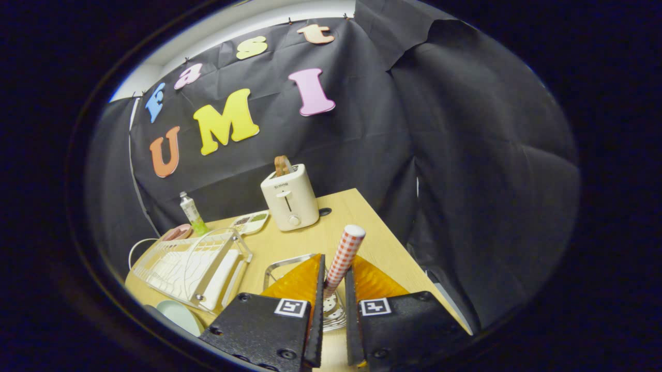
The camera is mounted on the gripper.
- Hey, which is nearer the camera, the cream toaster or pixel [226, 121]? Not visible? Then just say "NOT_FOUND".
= cream toaster
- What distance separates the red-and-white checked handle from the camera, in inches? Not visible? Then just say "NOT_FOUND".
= 3.8
